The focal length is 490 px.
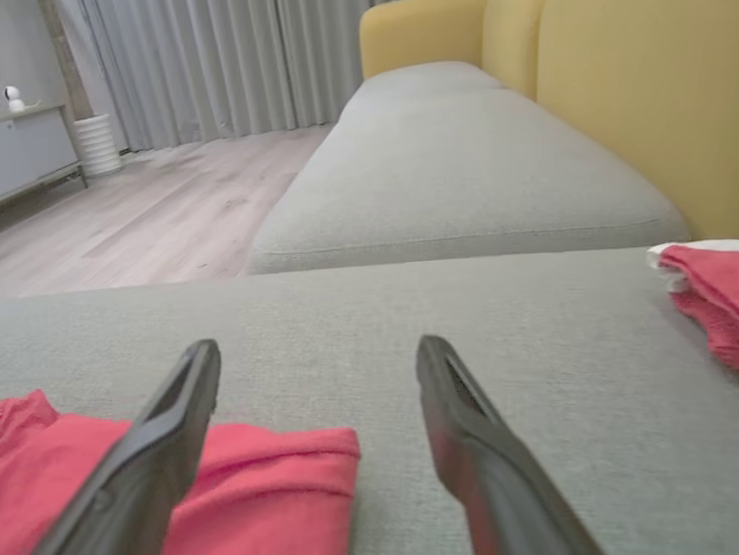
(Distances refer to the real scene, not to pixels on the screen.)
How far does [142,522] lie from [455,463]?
5.0 centimetres

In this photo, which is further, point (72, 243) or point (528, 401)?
point (72, 243)

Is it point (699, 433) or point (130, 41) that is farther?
point (130, 41)

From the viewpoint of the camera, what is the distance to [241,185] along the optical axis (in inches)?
93.95

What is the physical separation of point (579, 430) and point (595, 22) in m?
0.985

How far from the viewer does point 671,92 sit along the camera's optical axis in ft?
2.284

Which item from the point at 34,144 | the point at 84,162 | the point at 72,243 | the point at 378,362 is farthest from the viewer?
the point at 84,162

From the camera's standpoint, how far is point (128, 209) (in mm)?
2256

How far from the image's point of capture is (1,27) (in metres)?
2.606

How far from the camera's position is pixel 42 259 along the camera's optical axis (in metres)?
1.766

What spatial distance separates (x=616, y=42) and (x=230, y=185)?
188.5cm

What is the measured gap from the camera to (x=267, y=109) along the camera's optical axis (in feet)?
12.180

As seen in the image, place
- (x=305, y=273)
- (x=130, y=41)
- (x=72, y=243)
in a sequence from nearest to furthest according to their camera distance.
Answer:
1. (x=305, y=273)
2. (x=72, y=243)
3. (x=130, y=41)

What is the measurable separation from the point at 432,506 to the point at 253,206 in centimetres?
193.5

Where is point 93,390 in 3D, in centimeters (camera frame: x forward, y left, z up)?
(30.2, 18.3, -7.5)

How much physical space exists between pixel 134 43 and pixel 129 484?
421.8cm

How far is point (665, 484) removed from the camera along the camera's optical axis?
0.698ft

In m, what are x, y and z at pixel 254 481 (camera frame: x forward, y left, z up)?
(0.182, 0.045, -0.079)

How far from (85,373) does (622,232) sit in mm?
566

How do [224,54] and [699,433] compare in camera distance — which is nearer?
[699,433]

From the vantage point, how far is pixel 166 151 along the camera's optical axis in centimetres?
362.4

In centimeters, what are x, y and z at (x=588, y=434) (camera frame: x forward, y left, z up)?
(23.9, -10.3, -7.5)

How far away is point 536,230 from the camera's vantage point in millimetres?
595
